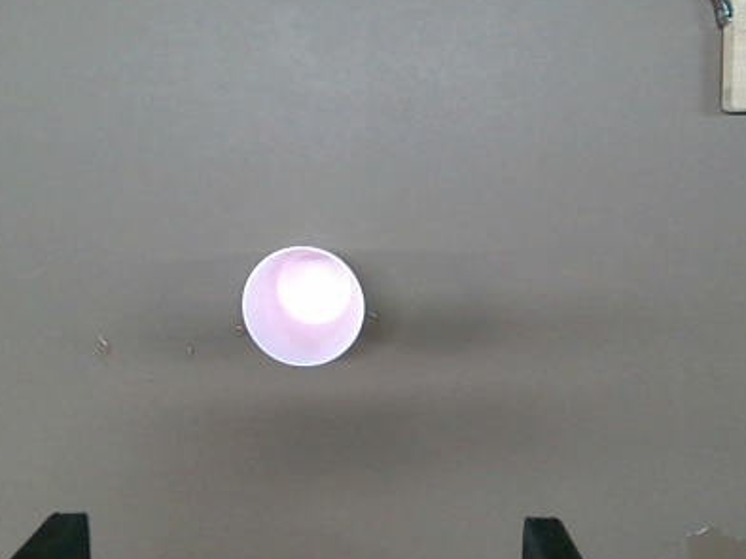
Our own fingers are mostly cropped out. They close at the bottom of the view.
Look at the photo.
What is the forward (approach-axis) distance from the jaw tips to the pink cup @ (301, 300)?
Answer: Around 36.5 cm
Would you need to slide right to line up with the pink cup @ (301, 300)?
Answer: Nope
